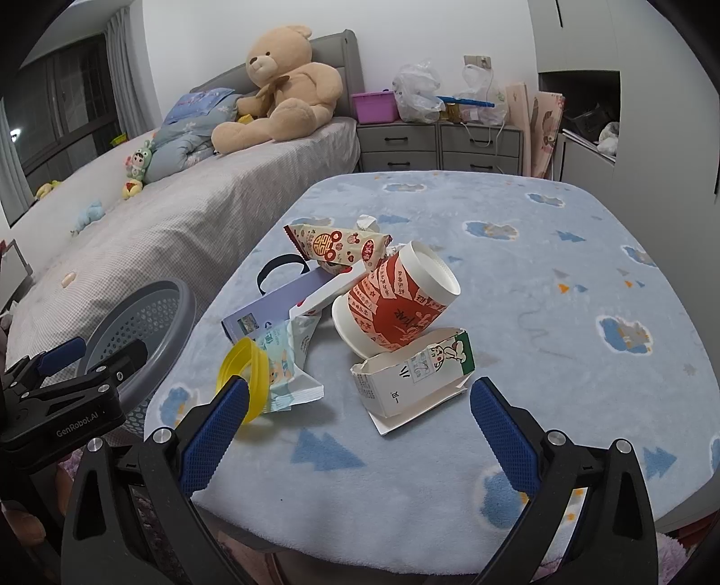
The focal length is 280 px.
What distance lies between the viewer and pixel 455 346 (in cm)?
19.0

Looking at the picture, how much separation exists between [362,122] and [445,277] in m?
1.50

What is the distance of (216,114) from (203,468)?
5.863 ft

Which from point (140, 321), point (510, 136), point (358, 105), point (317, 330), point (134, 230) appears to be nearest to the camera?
point (317, 330)

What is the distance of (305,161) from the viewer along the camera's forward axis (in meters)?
0.93

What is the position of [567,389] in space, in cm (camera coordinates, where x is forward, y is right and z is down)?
(17.8, 17.7, 7.5)

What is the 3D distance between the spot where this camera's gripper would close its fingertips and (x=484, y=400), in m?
0.06

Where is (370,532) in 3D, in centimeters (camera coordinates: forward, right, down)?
(13.3, 0.6, 15.0)

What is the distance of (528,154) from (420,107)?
25.01 inches

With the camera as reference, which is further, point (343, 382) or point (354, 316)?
point (343, 382)

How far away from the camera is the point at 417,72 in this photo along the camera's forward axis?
1.00 meters

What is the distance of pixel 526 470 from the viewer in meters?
0.06

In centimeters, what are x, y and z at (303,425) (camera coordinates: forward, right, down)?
(20.0, -4.5, 9.8)

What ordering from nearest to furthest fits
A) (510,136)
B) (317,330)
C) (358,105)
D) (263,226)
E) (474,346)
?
1. (474,346)
2. (317,330)
3. (263,226)
4. (510,136)
5. (358,105)

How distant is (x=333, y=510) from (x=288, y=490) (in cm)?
3.6

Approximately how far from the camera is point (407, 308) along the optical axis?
183 millimetres

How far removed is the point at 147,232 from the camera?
0.45 m

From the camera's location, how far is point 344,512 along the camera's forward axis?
5.73 inches

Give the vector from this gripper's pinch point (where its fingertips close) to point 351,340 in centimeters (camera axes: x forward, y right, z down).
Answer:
(7.4, -0.8, -0.7)

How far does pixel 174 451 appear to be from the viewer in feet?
0.20

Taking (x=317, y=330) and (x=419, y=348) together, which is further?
(x=317, y=330)

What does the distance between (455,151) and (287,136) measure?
0.89m

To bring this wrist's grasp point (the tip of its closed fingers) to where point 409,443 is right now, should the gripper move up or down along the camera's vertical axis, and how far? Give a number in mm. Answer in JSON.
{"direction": "down", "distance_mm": 66}

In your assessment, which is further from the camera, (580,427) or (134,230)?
(134,230)

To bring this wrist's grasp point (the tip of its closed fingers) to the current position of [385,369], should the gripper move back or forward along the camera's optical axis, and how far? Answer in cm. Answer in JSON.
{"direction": "forward", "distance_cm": 5.0}

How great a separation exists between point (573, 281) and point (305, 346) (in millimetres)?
321

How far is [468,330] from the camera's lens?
24.7 centimetres
